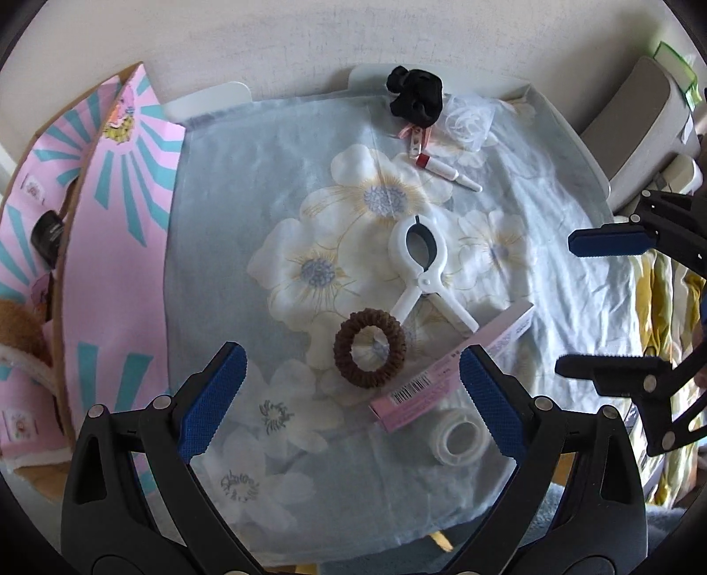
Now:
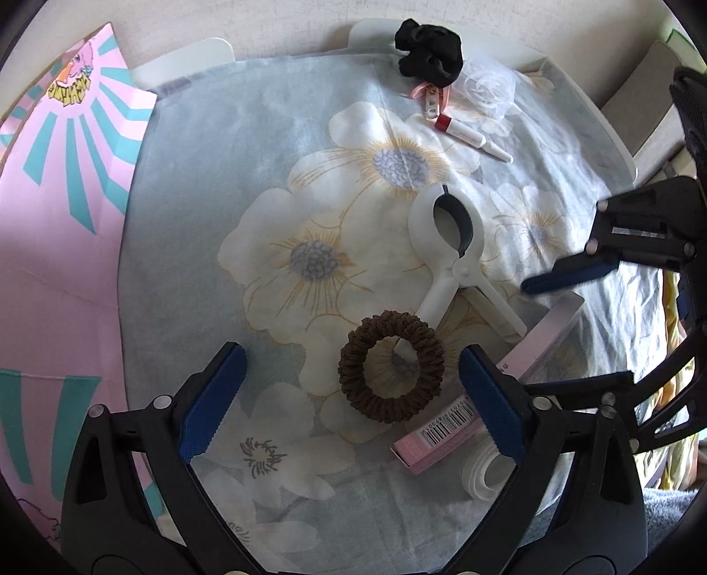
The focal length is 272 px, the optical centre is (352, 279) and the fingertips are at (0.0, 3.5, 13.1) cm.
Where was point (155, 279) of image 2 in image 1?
[196, 283]
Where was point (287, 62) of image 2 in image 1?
[296, 104]
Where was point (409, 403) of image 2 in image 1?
[383, 374]
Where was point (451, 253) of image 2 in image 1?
[418, 268]
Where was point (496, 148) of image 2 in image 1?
[467, 180]
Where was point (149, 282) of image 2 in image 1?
[191, 285]
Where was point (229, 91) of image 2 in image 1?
[249, 130]
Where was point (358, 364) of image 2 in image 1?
[347, 345]
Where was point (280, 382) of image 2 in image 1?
[291, 359]
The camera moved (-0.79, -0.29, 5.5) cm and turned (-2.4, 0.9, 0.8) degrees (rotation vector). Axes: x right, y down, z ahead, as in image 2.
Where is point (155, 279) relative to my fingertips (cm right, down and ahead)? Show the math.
Match in image 1: (196, 283)
Lens distortion: too large to triangulate
Depth by eye ≈ 12.9 cm
Right of the camera ≈ -11.5 cm
Down from the camera ≈ 0.0 cm
Offset = (right, down, depth) − fingertips = (-11.5, 0.0, 12.9) − (0.0, 3.5, 13.1) = (-11.5, -3.5, -0.2) cm
Between the fingers? no
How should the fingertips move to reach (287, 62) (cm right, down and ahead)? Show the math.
Match in image 1: (296, 104)
Lens distortion: too large to triangulate
Depth by eye ≈ 17.4 cm
Right of the camera ≈ -5.6 cm
Down from the camera ≈ -18.7 cm
Offset = (right, down, depth) − fingertips = (-5.6, -18.7, 17.4) − (0.0, 3.5, 13.1) = (-5.6, -22.2, 4.3) cm
Between the fingers? no
